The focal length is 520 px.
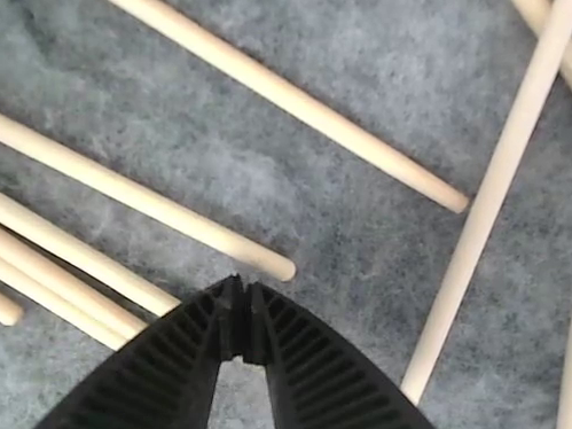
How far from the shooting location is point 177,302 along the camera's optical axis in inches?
5.49

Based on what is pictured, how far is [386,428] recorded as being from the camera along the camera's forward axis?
0.09 m

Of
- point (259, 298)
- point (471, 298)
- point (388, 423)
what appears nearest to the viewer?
point (388, 423)

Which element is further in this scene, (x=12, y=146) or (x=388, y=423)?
(x=12, y=146)

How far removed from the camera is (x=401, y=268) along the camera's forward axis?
5.36 inches

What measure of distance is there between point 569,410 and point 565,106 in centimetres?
8.1

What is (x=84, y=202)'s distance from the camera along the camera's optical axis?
133 mm

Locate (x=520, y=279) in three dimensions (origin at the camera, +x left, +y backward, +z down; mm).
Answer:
(-62, -137, 17)

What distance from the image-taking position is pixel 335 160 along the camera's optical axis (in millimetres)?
130

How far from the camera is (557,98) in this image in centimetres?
12.6

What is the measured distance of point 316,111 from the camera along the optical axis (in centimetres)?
12.6

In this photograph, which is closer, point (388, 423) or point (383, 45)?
point (388, 423)

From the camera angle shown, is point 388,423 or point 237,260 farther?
point 237,260

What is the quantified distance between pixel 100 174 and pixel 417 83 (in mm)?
82

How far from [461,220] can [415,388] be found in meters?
0.05

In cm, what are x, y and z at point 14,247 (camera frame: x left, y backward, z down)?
(7.0, -13.4, 0.8)

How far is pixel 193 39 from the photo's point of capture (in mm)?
123

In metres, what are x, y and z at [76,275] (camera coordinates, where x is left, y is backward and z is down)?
(0.056, -0.139, 0.016)

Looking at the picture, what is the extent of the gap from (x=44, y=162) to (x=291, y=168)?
0.203 feet

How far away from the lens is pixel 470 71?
0.412ft

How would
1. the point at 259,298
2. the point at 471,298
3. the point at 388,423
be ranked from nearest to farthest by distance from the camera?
1. the point at 388,423
2. the point at 259,298
3. the point at 471,298

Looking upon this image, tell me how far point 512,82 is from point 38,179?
0.12 metres

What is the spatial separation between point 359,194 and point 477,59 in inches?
1.68
